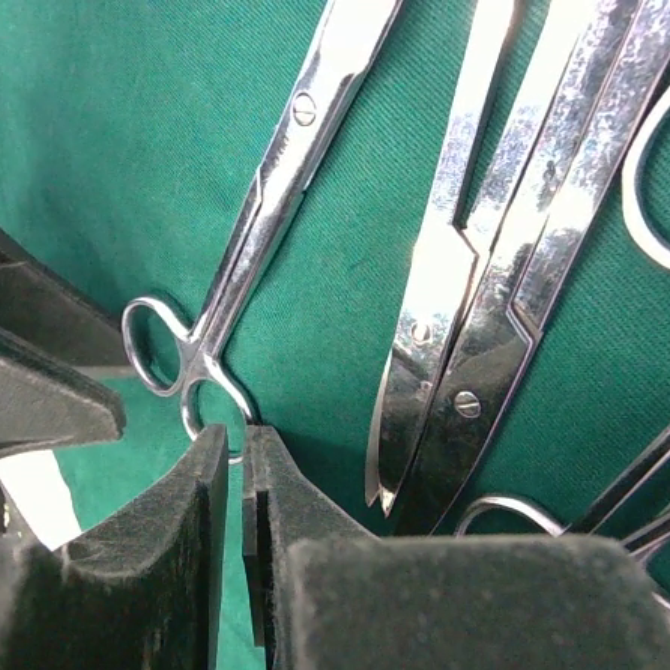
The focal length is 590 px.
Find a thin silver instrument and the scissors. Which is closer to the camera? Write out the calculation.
Thin silver instrument: at (624, 51), depth ≈ 7.1 cm
Scissors: at (353, 26), depth ≈ 9.6 cm
Compare the depths: 7.1 < 9.6
Closer: thin silver instrument
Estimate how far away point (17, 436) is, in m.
0.16
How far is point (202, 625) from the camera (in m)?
0.09
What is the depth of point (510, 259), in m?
0.09
